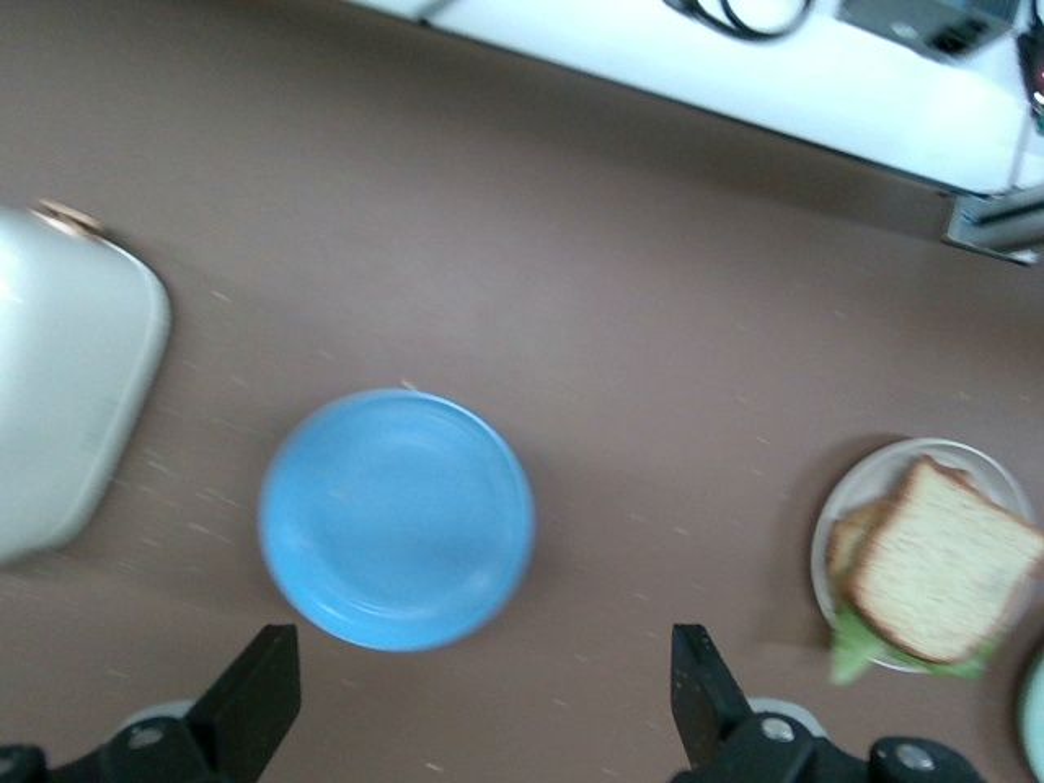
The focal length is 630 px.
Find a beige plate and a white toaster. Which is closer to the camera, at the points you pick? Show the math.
Beige plate: pixel (876, 475), depth ≈ 53.1 cm
White toaster: pixel (66, 410), depth ≈ 38.0 cm
Compare the depths: 38.0 < 53.1
Answer: white toaster
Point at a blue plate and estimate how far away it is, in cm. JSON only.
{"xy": [395, 519], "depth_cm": 49.1}
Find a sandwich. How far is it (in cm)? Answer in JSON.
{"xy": [942, 563], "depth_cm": 51.0}
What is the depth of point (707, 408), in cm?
52.1
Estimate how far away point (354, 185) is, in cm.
48.0
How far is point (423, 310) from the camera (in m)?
0.491
